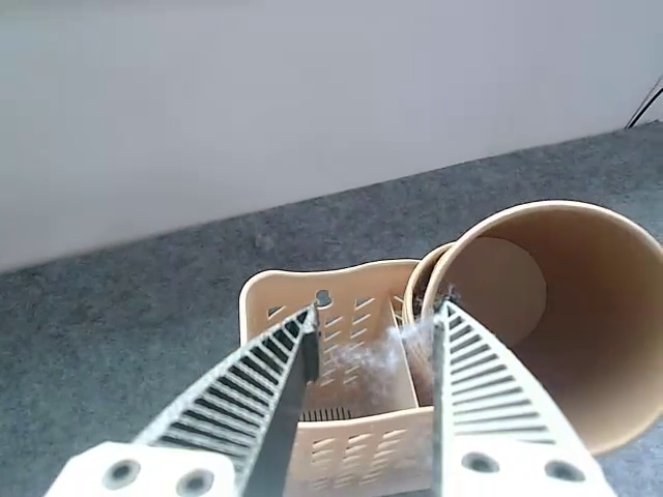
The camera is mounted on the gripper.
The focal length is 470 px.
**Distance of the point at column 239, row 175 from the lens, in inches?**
Around 16.8 in

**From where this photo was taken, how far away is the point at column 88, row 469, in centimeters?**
Around 7.3 cm

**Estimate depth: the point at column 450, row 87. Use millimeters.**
Around 442 mm

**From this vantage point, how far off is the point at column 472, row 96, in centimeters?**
Around 46.2 cm

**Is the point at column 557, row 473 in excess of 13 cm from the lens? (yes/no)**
No

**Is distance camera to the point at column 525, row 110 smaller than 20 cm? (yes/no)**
No

